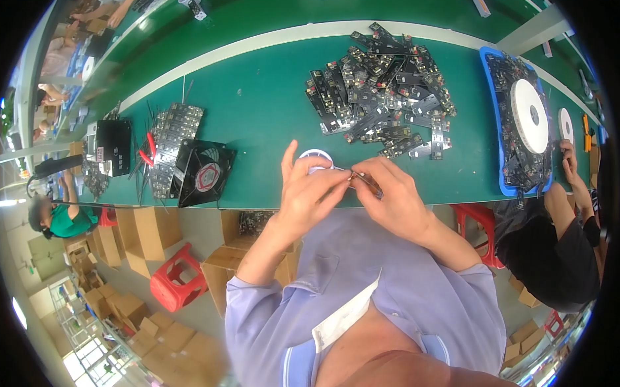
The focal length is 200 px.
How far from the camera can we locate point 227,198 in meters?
0.42

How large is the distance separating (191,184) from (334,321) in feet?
1.04

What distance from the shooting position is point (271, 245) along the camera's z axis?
327mm

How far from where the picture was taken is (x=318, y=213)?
30.9 cm

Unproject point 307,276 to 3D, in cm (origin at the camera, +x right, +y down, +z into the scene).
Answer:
(-0.5, 14.4, 33.2)

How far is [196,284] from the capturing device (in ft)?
4.31

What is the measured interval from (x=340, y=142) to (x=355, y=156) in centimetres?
3.8

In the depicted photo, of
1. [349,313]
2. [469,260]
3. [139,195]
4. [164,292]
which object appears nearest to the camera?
[349,313]

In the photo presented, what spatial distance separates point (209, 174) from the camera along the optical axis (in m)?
0.34

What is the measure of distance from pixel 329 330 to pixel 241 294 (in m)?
0.20

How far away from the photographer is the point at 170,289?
1032 mm

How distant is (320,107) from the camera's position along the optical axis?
1.111 feet

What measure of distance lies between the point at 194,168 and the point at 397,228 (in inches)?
13.82

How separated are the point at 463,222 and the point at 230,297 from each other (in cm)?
120.0

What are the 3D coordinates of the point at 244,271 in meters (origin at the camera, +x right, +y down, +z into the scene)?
(-0.122, 0.147, 0.347)

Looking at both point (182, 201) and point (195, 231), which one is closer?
point (182, 201)

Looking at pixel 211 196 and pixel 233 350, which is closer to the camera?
pixel 233 350

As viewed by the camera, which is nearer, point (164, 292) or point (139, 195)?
point (139, 195)

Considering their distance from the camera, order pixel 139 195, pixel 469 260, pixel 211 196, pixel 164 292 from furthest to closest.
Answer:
pixel 164 292
pixel 139 195
pixel 211 196
pixel 469 260

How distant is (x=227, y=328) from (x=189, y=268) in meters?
1.91

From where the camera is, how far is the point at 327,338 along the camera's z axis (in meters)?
0.19

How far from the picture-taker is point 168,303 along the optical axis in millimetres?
1034

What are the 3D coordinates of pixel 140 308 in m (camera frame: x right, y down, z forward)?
(-2.288, 1.605, 1.701)
